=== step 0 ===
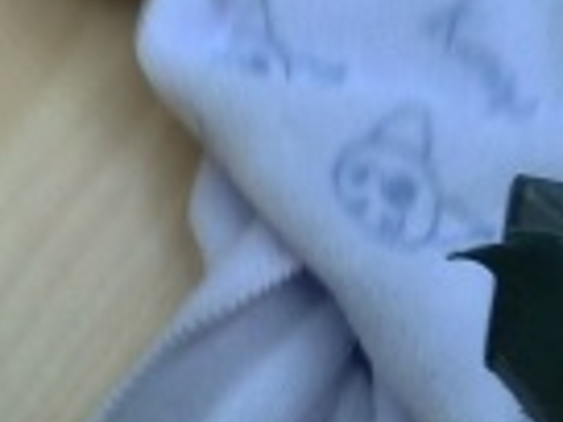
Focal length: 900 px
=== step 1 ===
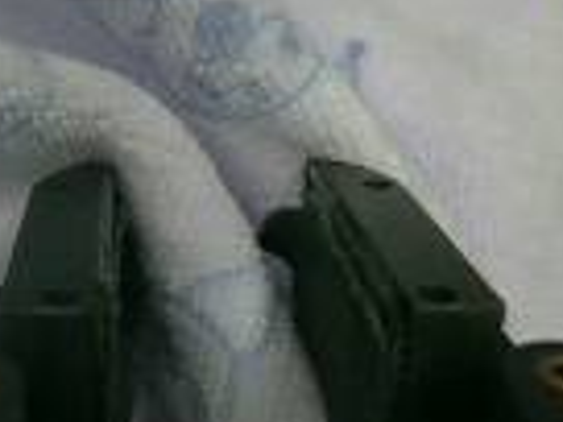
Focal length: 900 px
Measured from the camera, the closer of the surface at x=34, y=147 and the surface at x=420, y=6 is the surface at x=34, y=147.
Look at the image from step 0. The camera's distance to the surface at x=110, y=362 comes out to 18 cm.
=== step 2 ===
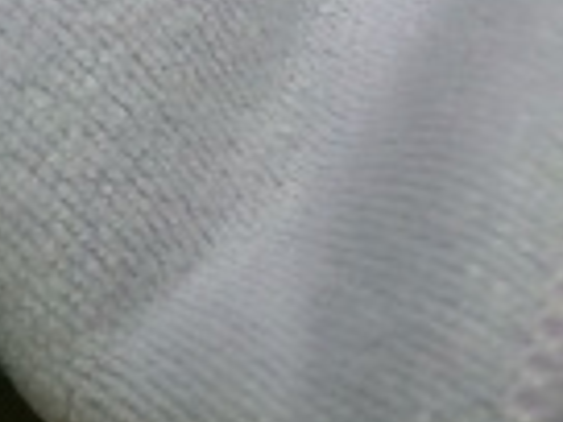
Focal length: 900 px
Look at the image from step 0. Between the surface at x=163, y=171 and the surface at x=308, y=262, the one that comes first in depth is the surface at x=308, y=262.
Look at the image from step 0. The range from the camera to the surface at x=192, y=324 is 17 cm.
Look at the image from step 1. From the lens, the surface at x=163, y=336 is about 10 cm away.
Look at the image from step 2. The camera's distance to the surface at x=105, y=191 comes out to 8 cm.
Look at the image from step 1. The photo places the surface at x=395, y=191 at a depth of 10 cm.
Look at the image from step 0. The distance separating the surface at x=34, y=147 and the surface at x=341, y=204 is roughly 7 cm.
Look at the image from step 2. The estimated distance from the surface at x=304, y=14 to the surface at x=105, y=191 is 3 cm.
